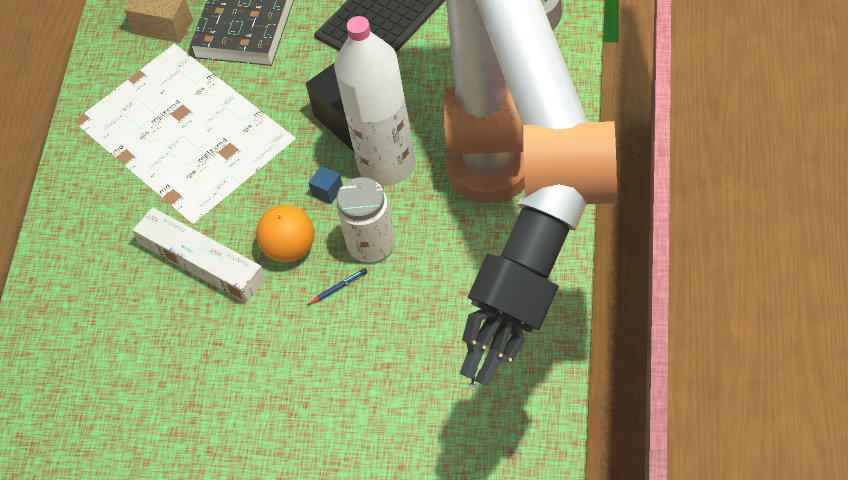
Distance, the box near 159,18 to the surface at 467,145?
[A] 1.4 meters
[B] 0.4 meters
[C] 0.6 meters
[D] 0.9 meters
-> [C] 0.6 meters
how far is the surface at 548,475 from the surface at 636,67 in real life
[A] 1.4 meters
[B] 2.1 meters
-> [A] 1.4 meters
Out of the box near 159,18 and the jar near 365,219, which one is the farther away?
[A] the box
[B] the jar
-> [A] the box
